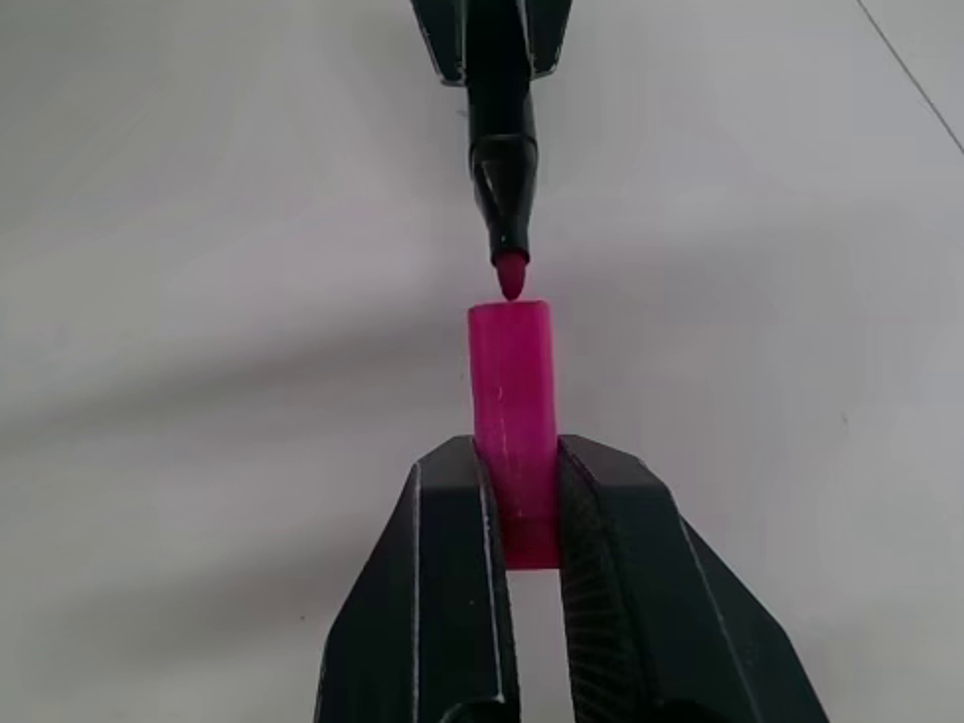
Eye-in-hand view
Query: open gripper how much for the bright pink cap?
Result: 1.0 cm
Query: Need the bright pink cap's length.
(a) 3.3 cm (b) 2.0 cm (c) 1.2 cm (d) 0.7 cm
Result: (a)
